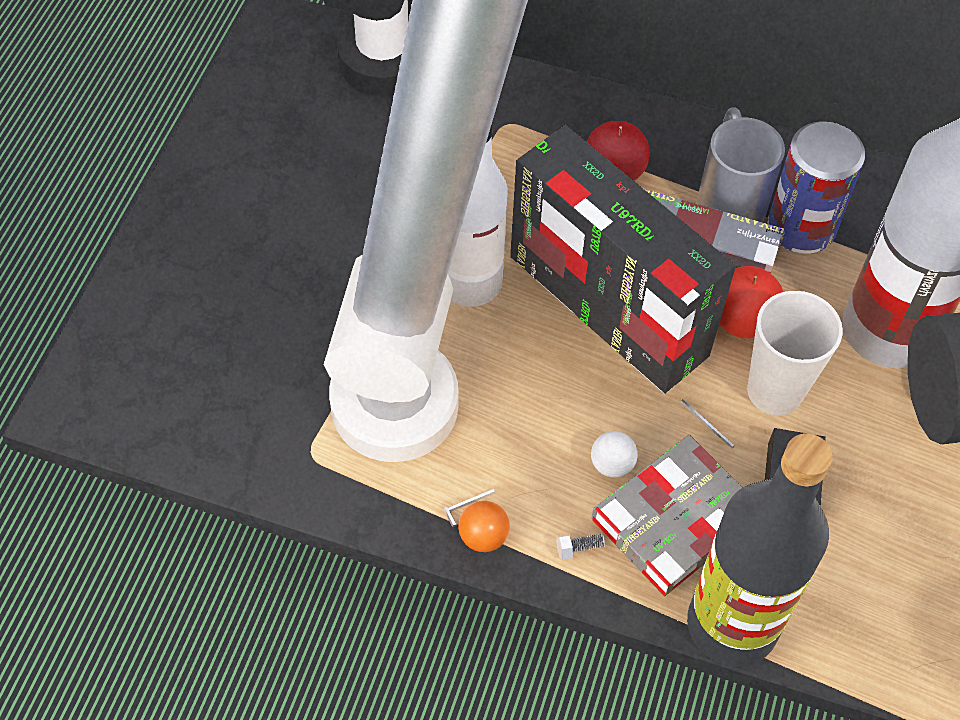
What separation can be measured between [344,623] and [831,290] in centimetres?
83.0

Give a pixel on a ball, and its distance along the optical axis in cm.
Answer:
(614, 454), 126.0 cm

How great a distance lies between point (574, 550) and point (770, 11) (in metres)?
0.699

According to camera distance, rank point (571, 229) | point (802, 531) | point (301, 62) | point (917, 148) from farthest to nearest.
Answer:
1. point (301, 62)
2. point (571, 229)
3. point (917, 148)
4. point (802, 531)

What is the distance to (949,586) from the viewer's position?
1.244 meters

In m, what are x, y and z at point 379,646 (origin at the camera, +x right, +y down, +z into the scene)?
(-0.128, 0.366, 1.903)

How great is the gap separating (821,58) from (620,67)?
24.2cm

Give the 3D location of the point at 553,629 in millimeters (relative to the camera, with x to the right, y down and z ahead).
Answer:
(95, 347, 1918)

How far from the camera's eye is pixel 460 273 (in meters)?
1.334

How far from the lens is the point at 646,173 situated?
4.795 ft

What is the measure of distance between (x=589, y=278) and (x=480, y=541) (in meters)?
0.256

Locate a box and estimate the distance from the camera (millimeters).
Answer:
[618,258], 1248 millimeters

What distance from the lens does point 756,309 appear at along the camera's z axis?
1.318 metres

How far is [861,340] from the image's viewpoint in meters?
1.344

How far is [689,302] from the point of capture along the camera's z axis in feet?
3.967

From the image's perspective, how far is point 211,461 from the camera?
4.241ft

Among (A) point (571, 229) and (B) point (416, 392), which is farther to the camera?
(A) point (571, 229)

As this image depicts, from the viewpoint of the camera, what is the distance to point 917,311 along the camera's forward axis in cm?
127.1

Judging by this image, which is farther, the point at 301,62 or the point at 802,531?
the point at 301,62
